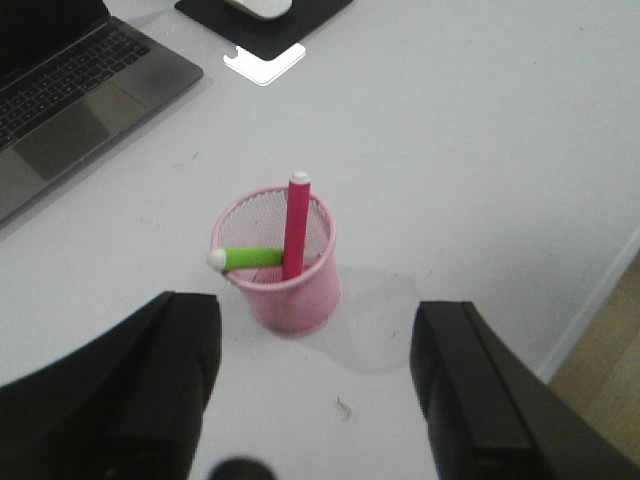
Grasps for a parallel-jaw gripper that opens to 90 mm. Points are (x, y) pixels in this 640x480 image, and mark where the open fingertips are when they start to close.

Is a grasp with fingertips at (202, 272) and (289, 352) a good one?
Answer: No

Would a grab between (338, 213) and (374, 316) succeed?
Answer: No

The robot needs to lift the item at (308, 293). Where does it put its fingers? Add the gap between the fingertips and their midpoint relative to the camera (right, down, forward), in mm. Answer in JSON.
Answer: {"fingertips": [[258, 238], [345, 290]], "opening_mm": 81, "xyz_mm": [-16, 34, 358]}

